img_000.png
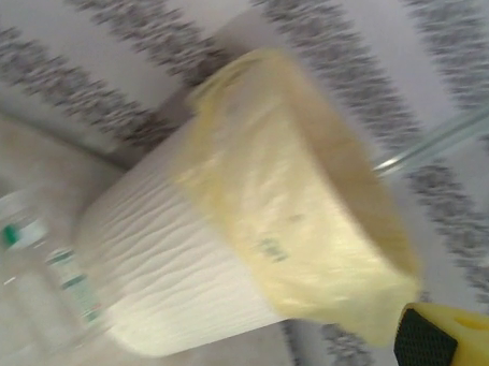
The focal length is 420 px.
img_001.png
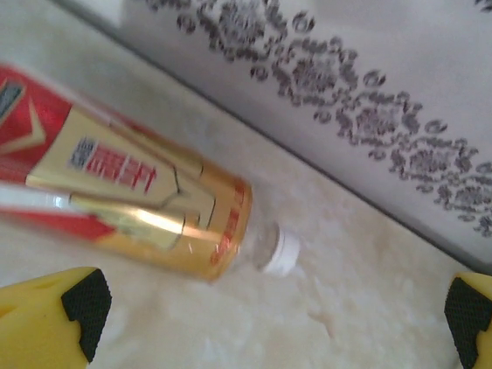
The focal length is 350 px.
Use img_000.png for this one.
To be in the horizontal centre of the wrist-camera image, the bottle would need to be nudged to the right.
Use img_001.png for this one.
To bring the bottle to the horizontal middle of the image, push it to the right.
